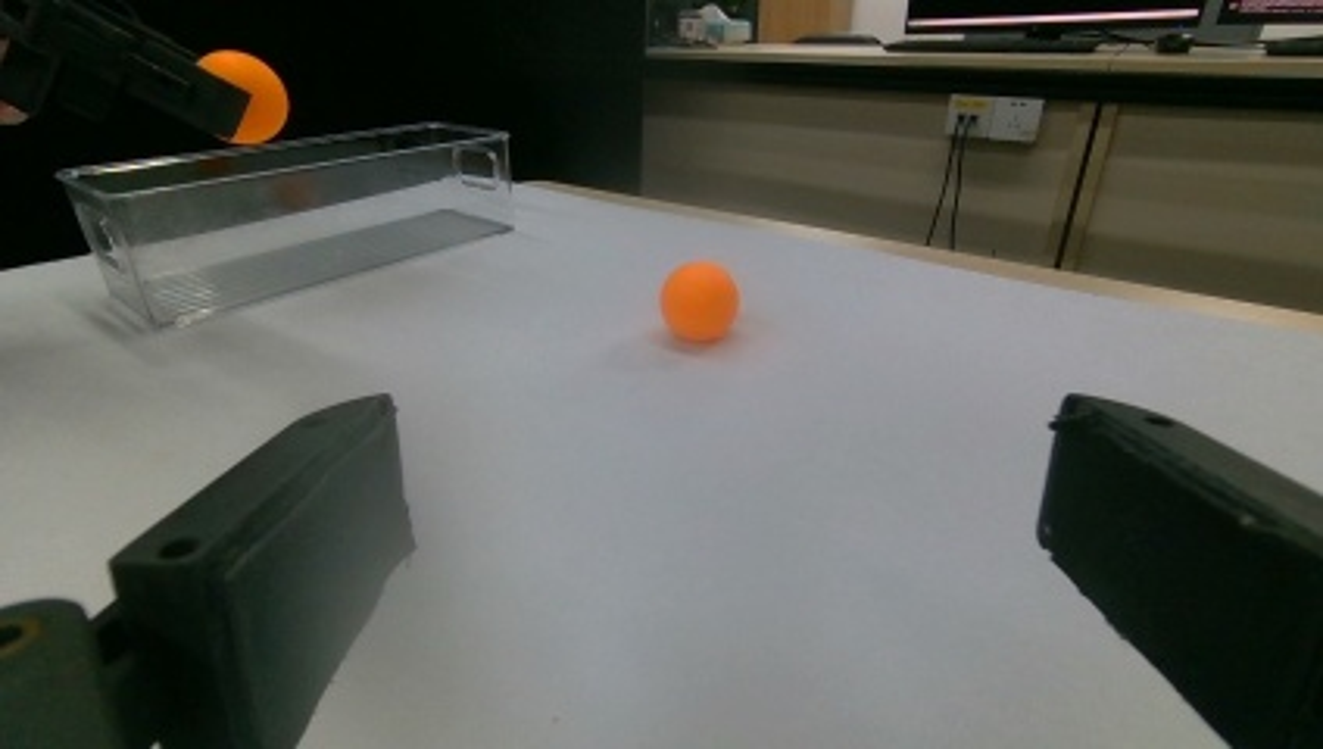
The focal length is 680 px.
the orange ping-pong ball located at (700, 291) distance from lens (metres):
0.326
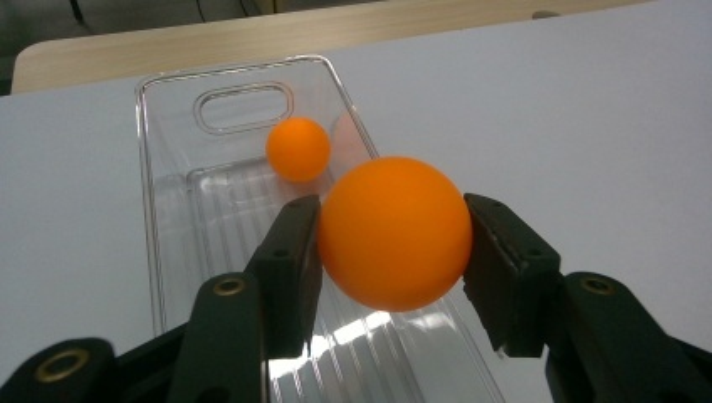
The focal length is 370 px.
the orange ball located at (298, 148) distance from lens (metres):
0.216
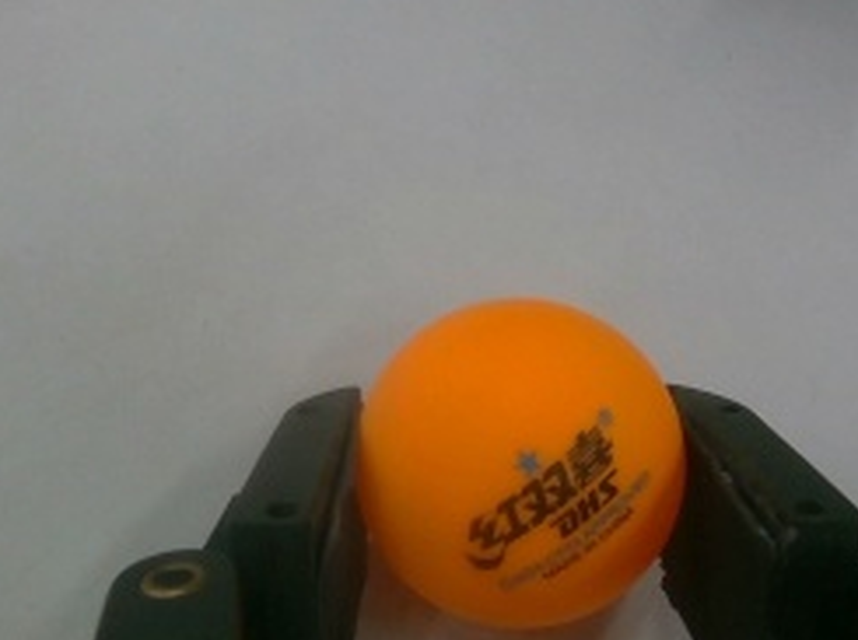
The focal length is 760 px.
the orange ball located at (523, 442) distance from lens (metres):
0.068
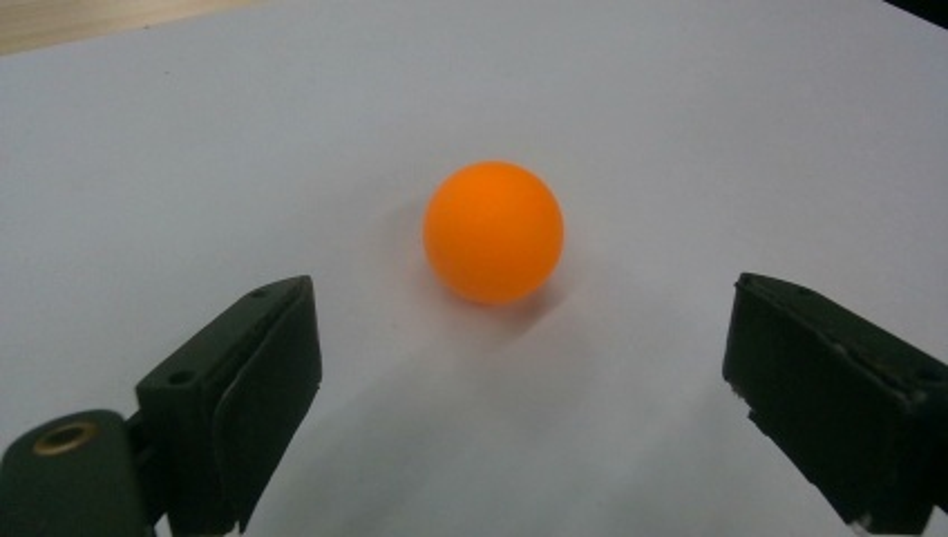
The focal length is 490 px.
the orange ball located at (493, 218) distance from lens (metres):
0.123
